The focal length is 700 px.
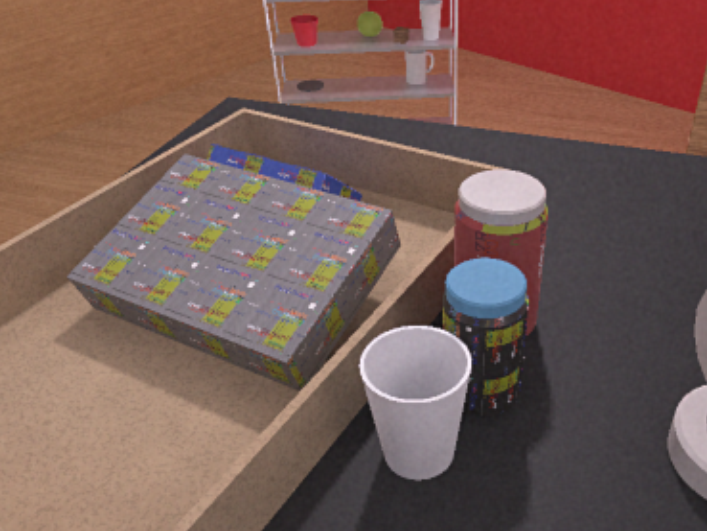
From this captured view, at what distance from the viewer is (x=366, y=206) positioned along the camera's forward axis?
0.708 m

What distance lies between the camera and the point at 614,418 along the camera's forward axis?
584 millimetres

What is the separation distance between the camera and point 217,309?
0.662m

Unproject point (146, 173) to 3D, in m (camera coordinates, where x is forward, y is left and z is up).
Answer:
(0.875, 0.241, 0.107)

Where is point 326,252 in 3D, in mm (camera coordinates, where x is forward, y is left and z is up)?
(679, 24, 12)

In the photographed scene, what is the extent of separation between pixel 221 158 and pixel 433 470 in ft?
1.575

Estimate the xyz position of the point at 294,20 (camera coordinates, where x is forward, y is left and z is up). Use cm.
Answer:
(228.8, 17.5, 76.2)

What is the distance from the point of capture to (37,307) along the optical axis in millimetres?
784

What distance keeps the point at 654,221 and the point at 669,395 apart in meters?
0.302

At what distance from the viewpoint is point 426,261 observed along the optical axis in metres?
0.671

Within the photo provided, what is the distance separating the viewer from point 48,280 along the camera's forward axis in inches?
31.44

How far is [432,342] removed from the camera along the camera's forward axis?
0.551 metres

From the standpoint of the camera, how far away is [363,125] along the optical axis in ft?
3.639

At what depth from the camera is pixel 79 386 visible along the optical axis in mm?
678
